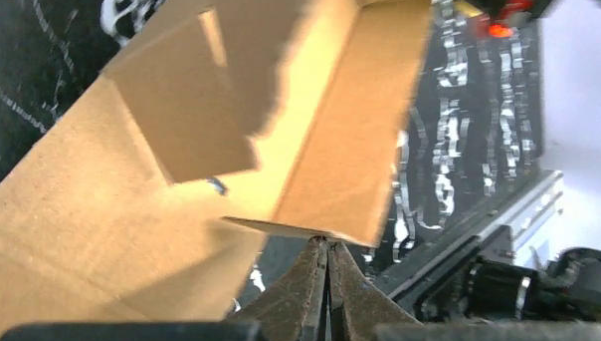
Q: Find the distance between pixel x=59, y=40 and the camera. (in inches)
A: 7.4 inches.
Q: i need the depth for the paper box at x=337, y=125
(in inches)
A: 8.5 inches.
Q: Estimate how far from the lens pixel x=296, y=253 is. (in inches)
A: 11.0 inches.
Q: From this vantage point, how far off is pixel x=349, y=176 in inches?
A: 7.6 inches.
